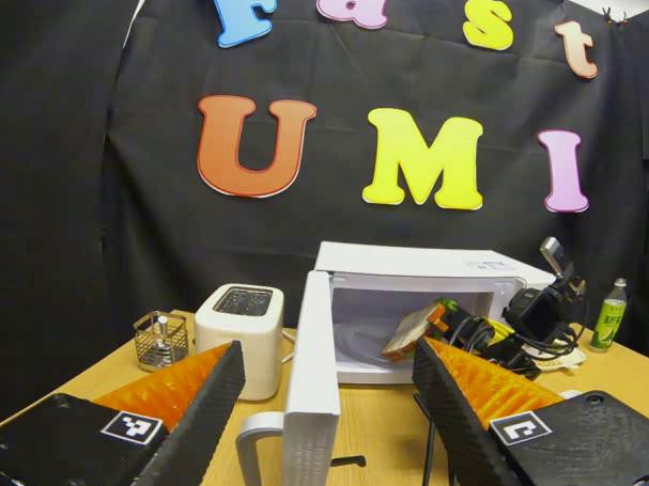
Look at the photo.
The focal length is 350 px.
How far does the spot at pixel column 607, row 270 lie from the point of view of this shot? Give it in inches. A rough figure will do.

33

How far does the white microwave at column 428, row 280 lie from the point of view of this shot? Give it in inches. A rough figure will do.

18

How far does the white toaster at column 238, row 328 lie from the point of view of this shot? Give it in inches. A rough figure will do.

17

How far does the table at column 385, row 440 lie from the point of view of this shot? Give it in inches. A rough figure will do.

15

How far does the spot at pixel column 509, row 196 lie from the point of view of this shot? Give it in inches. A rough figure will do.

33

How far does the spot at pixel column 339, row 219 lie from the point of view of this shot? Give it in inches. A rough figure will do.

33

